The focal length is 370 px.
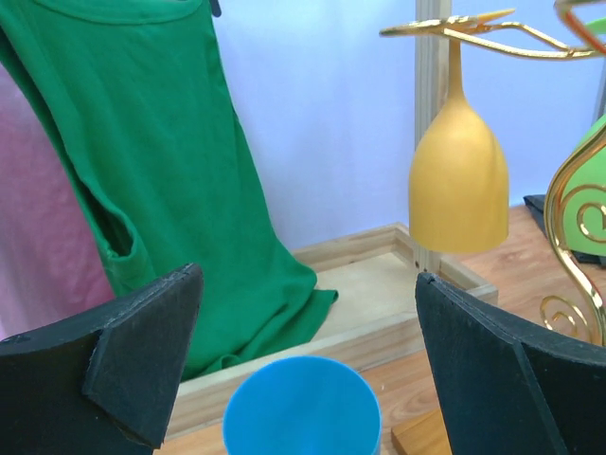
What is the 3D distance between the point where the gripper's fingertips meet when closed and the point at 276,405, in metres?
0.124

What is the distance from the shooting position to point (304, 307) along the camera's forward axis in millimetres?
509

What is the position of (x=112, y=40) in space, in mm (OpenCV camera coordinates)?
(-156, -151, 290)

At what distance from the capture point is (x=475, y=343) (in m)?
0.096

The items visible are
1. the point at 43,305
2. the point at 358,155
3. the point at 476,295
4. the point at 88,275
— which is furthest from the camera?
the point at 358,155

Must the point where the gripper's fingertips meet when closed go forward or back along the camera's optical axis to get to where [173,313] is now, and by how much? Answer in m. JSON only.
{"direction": "back", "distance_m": 0.029}

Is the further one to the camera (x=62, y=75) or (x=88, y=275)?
(x=88, y=275)

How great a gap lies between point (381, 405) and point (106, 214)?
315 mm

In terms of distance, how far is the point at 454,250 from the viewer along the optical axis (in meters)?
0.293

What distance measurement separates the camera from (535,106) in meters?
0.745

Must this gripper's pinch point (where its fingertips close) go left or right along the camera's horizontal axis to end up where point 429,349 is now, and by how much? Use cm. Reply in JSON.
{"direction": "right", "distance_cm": 4.4}

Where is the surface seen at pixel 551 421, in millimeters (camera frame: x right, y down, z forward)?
(44, 34, 66)

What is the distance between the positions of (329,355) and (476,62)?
1.931 feet

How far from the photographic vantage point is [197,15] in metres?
0.406

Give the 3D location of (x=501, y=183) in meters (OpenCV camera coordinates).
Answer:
(0.144, -0.035, 0.274)

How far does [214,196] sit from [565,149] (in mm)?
796

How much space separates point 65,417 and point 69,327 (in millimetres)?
22

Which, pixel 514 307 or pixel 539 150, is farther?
pixel 539 150

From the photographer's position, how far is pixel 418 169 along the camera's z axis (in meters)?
0.295

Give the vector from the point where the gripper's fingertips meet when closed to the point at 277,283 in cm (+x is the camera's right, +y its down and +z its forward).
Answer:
(-4.2, 5.5, 36.5)

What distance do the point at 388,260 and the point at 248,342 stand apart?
293 mm

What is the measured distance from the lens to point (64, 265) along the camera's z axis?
36.5 centimetres

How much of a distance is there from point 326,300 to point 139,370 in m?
0.440

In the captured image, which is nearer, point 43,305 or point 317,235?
point 43,305

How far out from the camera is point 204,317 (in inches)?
16.08

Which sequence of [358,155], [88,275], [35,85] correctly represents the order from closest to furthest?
[35,85], [88,275], [358,155]

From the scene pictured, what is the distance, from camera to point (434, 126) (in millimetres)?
285
